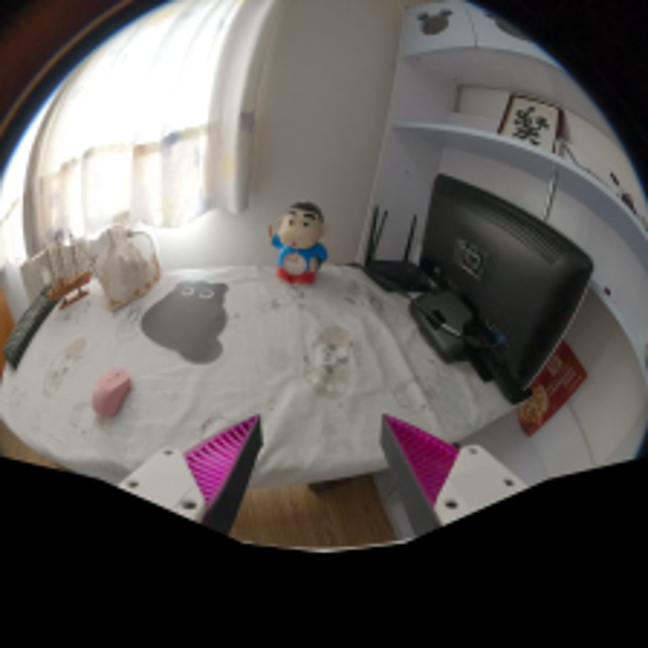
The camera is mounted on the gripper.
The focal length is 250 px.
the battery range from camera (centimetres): Not in frame.
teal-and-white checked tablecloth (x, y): Not visible.
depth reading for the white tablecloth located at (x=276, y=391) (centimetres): 42.3
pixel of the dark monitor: (x=507, y=276)
